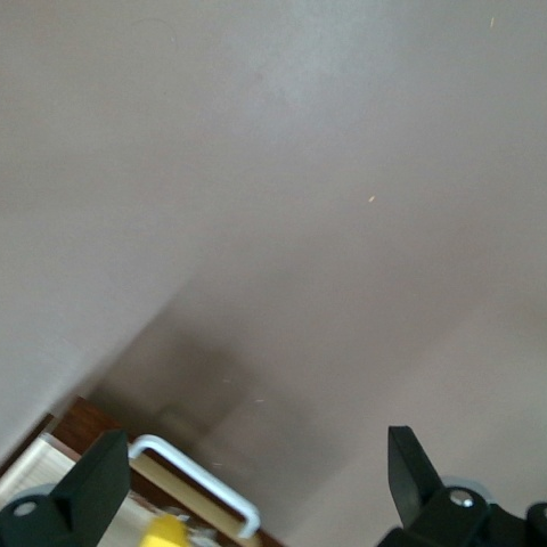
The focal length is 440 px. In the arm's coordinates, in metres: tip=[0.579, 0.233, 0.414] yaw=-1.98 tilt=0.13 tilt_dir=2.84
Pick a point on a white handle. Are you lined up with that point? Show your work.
White handle: pixel (211, 483)
Where the gripper would land: (272, 244)
Error right in the image ≈ -0.070 m
Error up in the image ≈ -0.238 m
Image right, in the arm's axes = (cos(yaw), sin(yaw)) = (cos(-1.98), sin(-1.98)) = (-0.398, -0.917)
Image up, in the arm's axes = (-sin(yaw), cos(yaw)) = (0.917, -0.398)
Move = error right · image right + error up · image up = -0.070 · (-0.398, -0.917) + (-0.238) · (0.917, -0.398) = (-0.190, 0.159) m
New position = tip + move = (0.579, 0.233) + (-0.190, 0.159) = (0.389, 0.392) m
Length of the move = √((-0.190)² + 0.159²) = 0.248 m
Lined up (within 0.02 m)? 0.248 ≥ 0.02, so no
